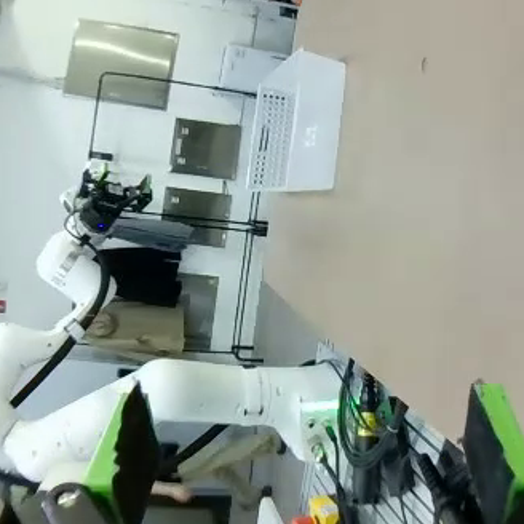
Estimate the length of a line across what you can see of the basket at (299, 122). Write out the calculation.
True size ≈ 19.9 cm
Edge pixels: (289, 190), (304, 52)
Size in the image = √((304 − 289)² + (190 − 52)²) = 139 px
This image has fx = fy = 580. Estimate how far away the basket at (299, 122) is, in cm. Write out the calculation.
Distance from the camera = focal length × true size ÷ size in the image = 580 × 19.9 ÷ 139 = 83.0 cm
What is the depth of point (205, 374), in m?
0.954
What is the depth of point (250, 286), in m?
4.228
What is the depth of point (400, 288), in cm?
61.6
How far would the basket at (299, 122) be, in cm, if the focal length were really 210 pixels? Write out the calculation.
Distance from the camera = focal length × true size ÷ size in the image = 210 × 19.9 ÷ 139 = 30.1 cm
